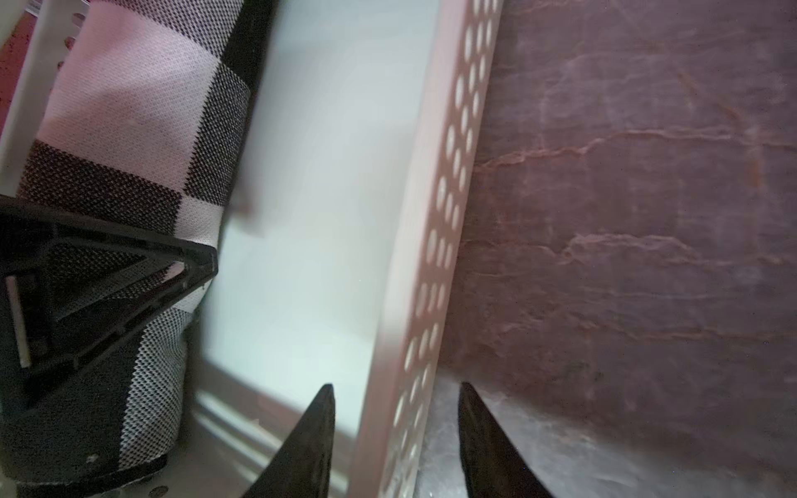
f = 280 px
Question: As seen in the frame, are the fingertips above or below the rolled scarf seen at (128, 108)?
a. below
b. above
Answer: a

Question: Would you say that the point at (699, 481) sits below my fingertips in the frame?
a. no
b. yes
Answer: b

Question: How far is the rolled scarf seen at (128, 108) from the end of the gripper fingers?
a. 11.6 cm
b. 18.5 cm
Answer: b

